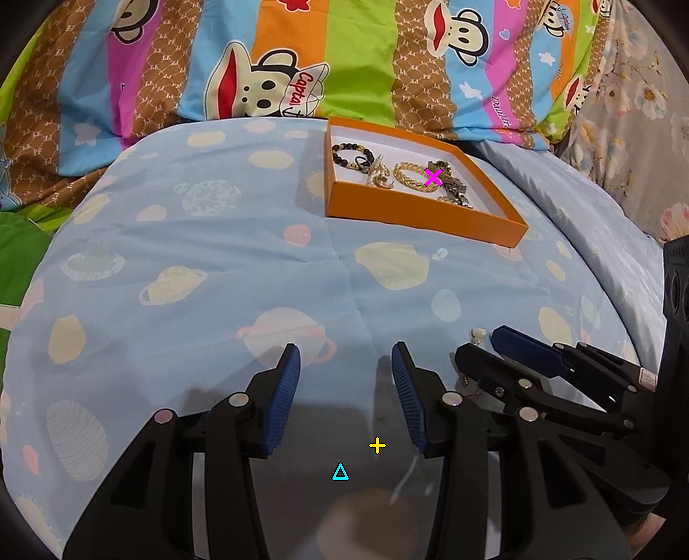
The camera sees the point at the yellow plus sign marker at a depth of 10.9 cm.
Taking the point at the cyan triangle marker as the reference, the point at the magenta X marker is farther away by 20.9 cm.
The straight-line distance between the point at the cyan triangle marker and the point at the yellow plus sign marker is 2.2 cm.
